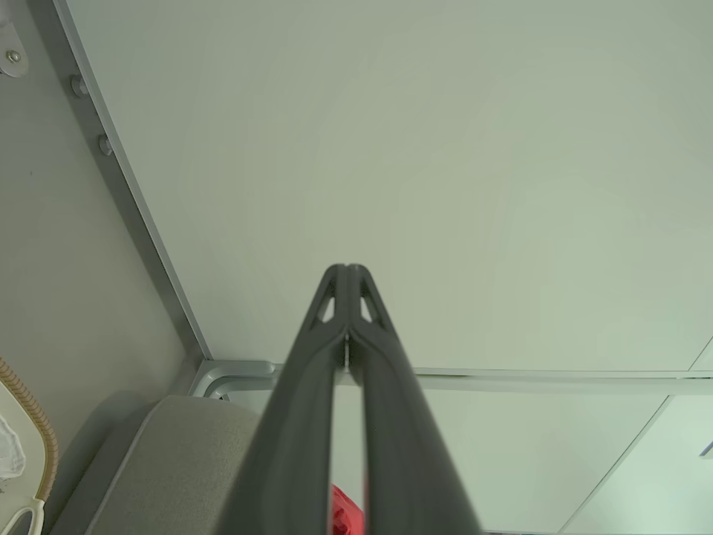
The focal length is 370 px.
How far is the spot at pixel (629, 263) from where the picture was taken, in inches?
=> 25.1 inches.
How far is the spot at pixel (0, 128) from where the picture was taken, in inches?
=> 17.1 inches.
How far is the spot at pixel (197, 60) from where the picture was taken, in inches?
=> 19.3 inches.
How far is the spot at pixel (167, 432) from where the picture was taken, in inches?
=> 24.0 inches.
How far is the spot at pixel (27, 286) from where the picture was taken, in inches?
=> 18.9 inches.
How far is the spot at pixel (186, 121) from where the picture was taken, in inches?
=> 21.3 inches.
